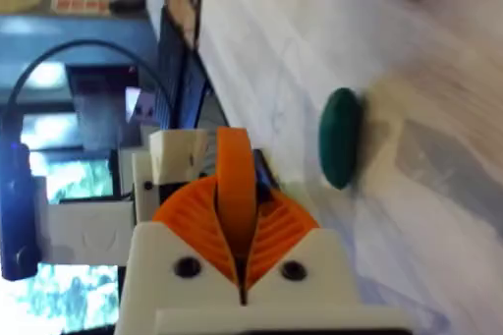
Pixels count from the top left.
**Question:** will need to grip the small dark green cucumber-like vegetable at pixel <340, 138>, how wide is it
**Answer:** Close to 3.7 cm.

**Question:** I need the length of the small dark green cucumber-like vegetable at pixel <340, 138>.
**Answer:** About 8.9 cm, I think.

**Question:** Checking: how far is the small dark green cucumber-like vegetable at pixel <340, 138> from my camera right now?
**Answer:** Around 30.8 cm.

